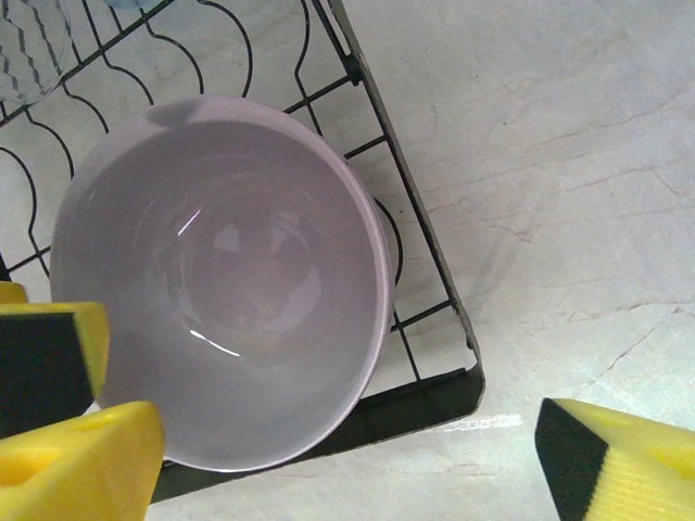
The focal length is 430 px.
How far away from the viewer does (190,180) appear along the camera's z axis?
21.5cm

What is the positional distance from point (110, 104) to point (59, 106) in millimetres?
45

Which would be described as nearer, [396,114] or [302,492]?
[396,114]

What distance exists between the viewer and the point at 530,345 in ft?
0.748

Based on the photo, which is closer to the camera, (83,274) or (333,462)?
(83,274)

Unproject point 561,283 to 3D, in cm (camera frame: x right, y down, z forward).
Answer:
(11.4, 1.1, 22.1)

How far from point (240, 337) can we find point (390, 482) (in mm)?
127

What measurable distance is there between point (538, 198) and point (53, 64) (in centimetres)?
32.8

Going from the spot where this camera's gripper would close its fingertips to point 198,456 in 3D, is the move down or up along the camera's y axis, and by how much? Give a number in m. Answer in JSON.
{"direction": "down", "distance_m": 0.047}

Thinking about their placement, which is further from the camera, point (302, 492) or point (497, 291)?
point (302, 492)

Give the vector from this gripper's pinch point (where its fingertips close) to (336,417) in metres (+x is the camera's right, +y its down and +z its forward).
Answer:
(-0.004, 0.024, 0.068)

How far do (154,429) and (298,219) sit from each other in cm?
15.8

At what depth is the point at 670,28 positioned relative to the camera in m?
0.197

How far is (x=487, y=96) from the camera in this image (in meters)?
0.222

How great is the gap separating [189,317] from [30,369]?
0.108 metres

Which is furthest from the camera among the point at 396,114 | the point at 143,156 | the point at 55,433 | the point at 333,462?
the point at 333,462

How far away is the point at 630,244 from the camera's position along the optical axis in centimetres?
21.0

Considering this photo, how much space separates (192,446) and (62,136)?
0.247 meters

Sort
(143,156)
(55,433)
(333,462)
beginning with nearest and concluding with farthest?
(55,433), (143,156), (333,462)

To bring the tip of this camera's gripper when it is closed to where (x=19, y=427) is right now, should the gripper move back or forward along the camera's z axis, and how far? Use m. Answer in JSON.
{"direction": "forward", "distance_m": 0.040}

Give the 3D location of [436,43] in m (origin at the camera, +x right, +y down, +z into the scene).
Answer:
(0.050, -0.116, 0.226)

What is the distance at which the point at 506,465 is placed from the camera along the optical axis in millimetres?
238

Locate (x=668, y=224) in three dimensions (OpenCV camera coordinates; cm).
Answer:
(15.8, -1.8, 20.4)

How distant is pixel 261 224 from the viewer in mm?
241

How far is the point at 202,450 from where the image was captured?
182 millimetres

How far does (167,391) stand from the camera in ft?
0.687

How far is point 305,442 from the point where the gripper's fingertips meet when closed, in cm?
8.3
